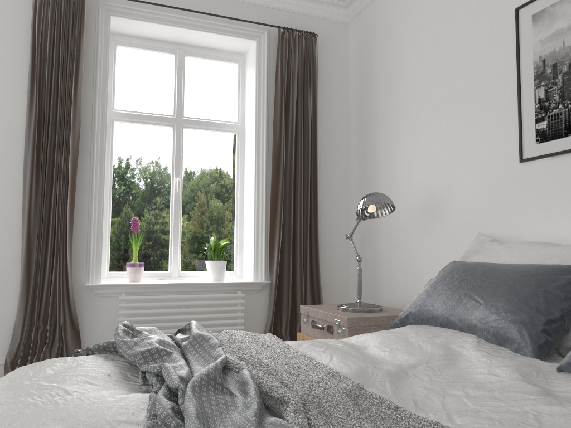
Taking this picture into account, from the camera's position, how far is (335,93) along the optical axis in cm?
420

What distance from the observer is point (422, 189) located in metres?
3.26

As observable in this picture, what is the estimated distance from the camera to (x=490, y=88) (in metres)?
2.73

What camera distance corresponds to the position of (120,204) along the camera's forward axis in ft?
12.6

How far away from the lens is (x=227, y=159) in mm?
4180

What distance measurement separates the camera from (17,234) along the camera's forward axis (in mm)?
3247

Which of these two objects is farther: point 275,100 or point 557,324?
point 275,100

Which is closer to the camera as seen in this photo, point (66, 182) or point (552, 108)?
point (552, 108)

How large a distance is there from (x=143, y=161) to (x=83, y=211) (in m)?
0.71

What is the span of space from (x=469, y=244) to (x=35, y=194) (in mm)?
2748

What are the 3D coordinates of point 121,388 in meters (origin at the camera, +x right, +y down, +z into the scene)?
(-0.48, 0.51, 1.46)

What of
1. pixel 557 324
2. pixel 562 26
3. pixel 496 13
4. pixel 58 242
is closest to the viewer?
pixel 557 324

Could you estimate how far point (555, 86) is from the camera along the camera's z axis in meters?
2.34

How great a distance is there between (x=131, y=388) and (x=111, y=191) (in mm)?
2596

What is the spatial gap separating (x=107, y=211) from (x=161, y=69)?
124 centimetres

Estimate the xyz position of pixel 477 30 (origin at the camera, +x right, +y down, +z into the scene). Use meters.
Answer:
(1.10, -1.05, 2.84)

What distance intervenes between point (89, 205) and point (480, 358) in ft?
8.98

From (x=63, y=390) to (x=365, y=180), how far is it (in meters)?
2.96

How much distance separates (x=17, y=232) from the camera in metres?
3.25

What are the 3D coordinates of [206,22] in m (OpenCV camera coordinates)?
(-0.61, -1.49, 3.82)

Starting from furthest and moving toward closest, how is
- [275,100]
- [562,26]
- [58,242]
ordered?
[275,100] → [58,242] → [562,26]

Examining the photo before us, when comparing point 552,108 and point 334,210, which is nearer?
point 552,108

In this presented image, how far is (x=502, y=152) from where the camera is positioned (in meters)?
2.63
